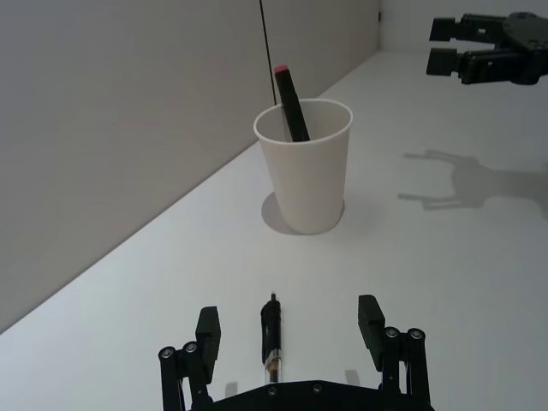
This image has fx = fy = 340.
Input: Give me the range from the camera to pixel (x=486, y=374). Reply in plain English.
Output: 22.1 cm, roughly.
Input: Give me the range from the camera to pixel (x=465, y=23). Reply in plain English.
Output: 29.4 cm, roughly.
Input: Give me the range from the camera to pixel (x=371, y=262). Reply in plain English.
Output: 30.4 cm, roughly.
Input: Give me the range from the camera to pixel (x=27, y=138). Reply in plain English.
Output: 28.0 cm, roughly.
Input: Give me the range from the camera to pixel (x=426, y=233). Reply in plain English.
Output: 32.2 cm, roughly.
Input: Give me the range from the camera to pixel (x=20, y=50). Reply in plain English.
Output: 26.1 cm, roughly.
